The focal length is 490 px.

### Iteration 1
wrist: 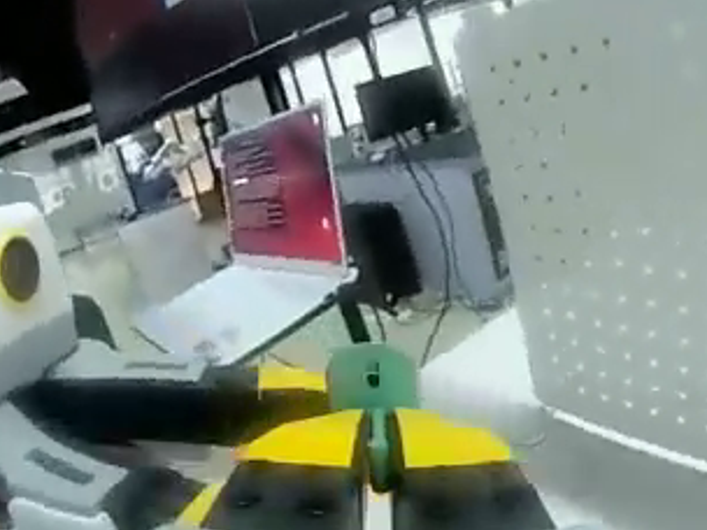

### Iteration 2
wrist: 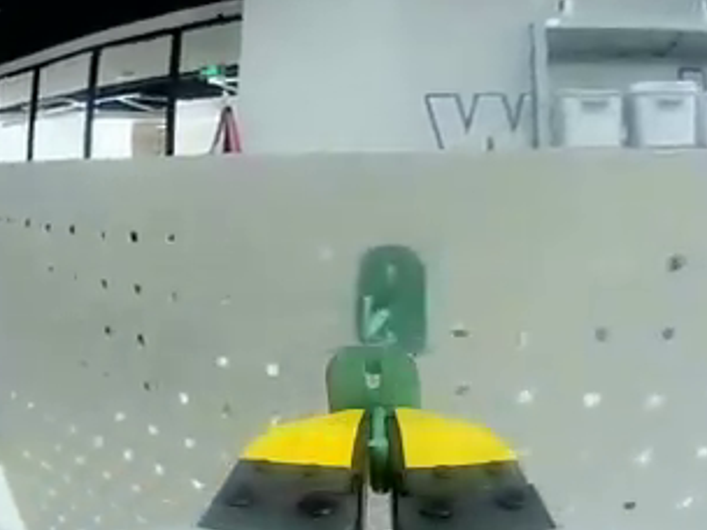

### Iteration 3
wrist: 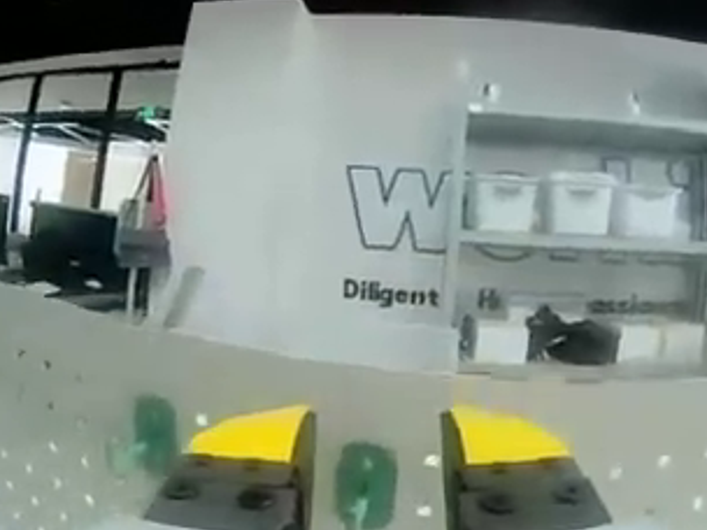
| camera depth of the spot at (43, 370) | 0.23 meters. |
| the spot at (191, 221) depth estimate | 2.77 meters. |
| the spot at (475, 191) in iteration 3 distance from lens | 2.02 meters. |
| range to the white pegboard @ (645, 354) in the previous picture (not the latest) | 0.15 meters. |
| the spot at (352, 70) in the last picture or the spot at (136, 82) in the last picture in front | The spot at (352, 70) in the last picture. |
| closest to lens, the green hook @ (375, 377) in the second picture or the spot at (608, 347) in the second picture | The green hook @ (375, 377) in the second picture. |
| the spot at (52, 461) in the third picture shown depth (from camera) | 0.24 meters. |
